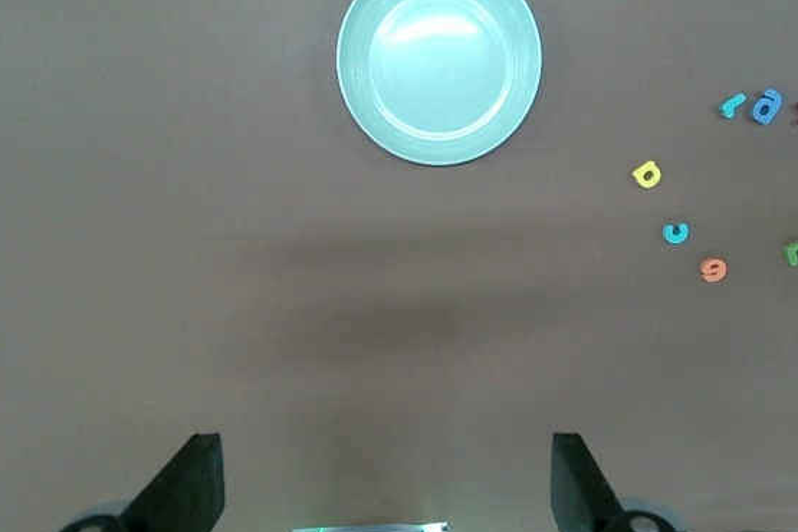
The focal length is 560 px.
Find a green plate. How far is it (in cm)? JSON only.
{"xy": [440, 45], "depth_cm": 55.1}
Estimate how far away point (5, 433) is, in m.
0.650
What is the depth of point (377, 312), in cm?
62.2
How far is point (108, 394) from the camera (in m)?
0.640
